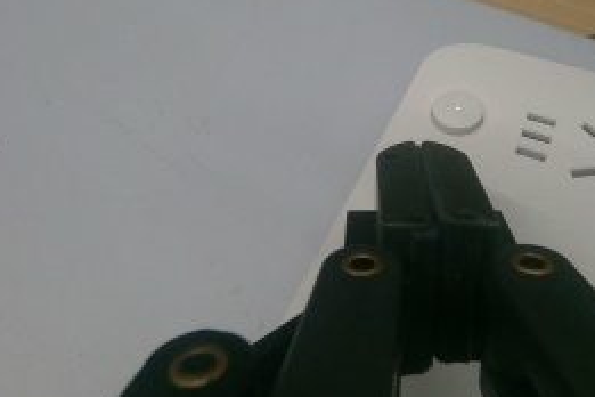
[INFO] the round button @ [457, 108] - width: 1.4 centimeters
